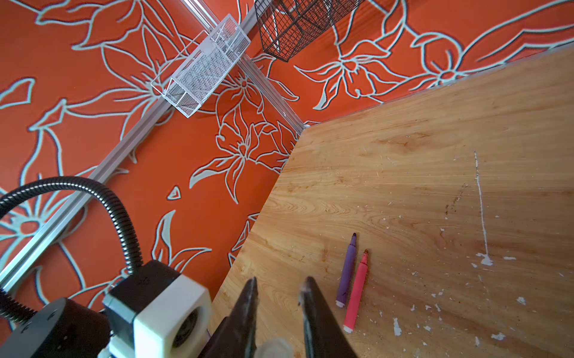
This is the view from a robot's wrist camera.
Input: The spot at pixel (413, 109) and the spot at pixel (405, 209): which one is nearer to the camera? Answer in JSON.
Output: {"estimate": "spot at pixel (405, 209)"}
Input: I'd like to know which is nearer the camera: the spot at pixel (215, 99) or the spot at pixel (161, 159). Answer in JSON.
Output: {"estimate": "spot at pixel (161, 159)"}
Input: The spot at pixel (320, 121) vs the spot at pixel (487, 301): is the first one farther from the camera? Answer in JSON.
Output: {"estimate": true}
